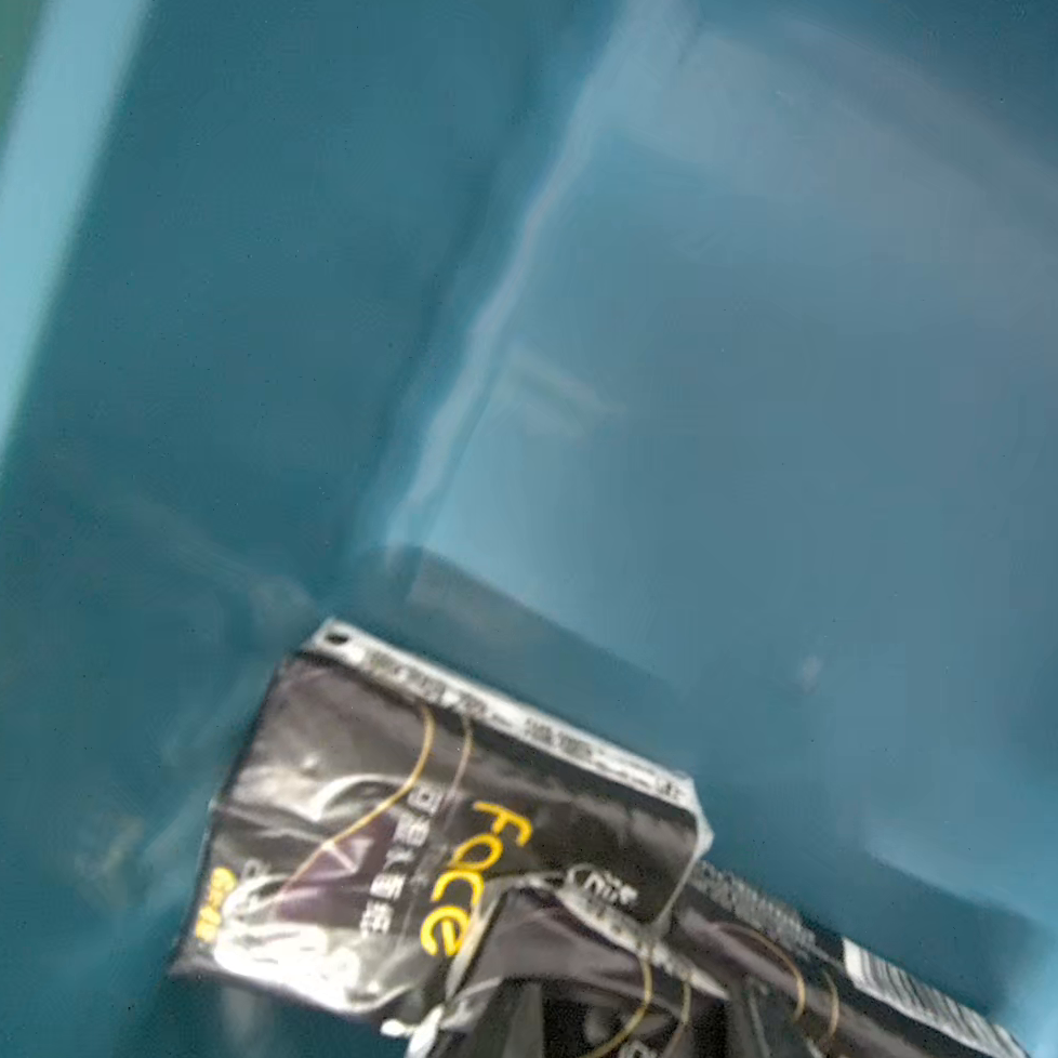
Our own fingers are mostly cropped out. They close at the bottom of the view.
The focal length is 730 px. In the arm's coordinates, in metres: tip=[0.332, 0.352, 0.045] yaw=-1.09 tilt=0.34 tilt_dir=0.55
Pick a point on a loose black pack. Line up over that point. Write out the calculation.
Loose black pack: pixel (367, 842)
Where the gripper would land: (607, 1041)
Offset right in the image: about -0.032 m
Offset up in the image: about 0.022 m
Image right, in the arm's axes = (cos(yaw), sin(yaw)) = (cos(-1.09), sin(-1.09)) = (0.462, -0.887)
Image up, in the arm's axes = (-sin(yaw), cos(yaw)) = (0.887, 0.462)
Move = offset right * image right + offset up * image up = -0.032 * (0.462, -0.887) + 0.022 * (0.887, 0.462) = (0.005, 0.039) m
Goal = tip + move = (0.332, 0.352) + (0.005, 0.039) = (0.337, 0.391) m
Distance to move = sqrt(0.005^2 + 0.039^2) = 0.039 m
Already lined up (within 0.02 m)? 0.039 >= 0.02, so no
